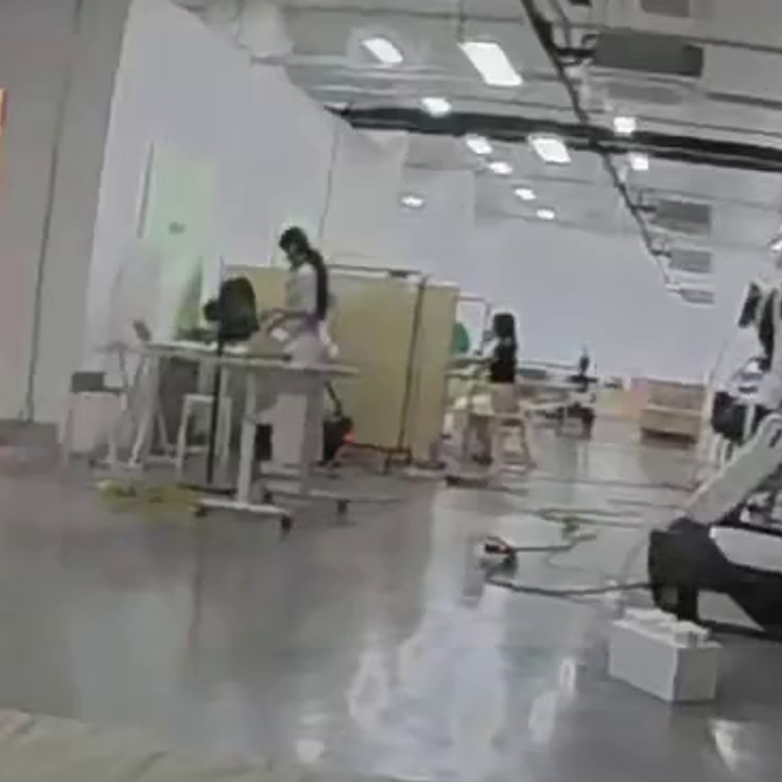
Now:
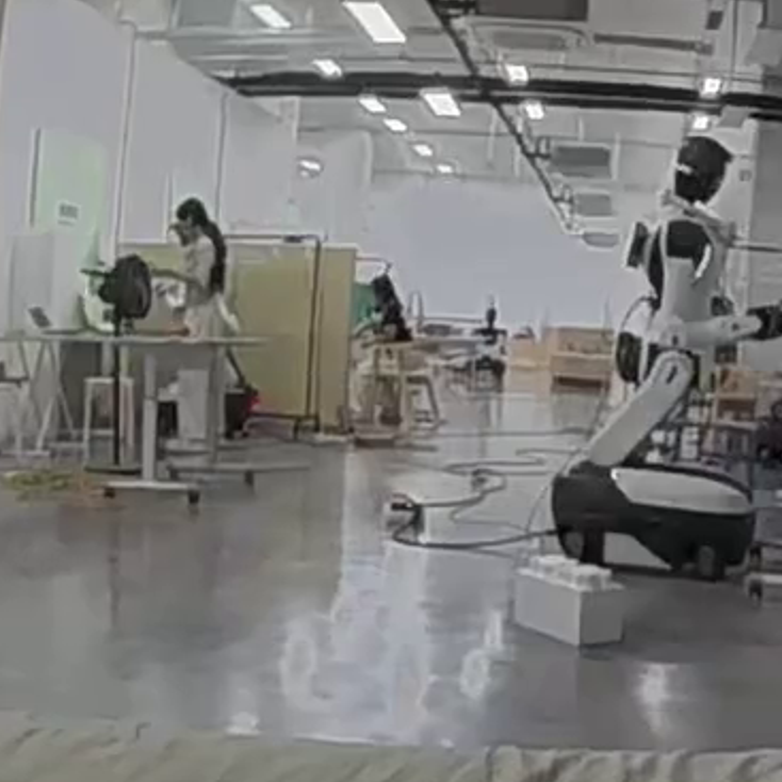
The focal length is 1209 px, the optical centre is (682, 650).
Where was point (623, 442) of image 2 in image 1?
[723, 500]
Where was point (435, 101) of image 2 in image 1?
[543, 146]
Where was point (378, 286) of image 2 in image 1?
[493, 326]
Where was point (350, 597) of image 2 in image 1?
[428, 633]
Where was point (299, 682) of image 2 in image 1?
[368, 713]
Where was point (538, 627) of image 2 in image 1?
[628, 679]
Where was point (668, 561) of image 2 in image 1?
[761, 622]
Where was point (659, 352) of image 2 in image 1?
[765, 413]
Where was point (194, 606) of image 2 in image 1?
[277, 630]
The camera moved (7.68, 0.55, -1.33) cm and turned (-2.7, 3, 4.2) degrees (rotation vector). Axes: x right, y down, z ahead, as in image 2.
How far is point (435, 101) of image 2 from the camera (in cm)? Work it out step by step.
Match in image 1: (543, 146)
Lens distortion: too large to triangulate
Estimated depth: about 664.2 cm
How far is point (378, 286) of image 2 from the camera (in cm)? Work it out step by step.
Match in image 1: (493, 326)
Lens distortion: too large to triangulate
Estimated depth: about 660.2 cm
